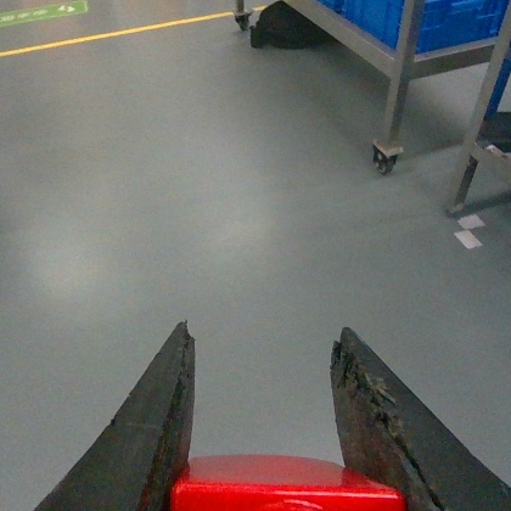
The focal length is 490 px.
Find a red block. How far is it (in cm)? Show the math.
Position in the image: (241, 481)
Opposite edges: (177, 483), (375, 483)
Size in the image = 375 - 177 = 198 px
True size ~ 3.2 cm
Distance = focal length * true size / size in the image = 490 * 3.2 / 198 = 7.9 cm
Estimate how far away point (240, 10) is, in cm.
266.9
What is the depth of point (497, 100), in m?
1.226
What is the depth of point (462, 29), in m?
1.428
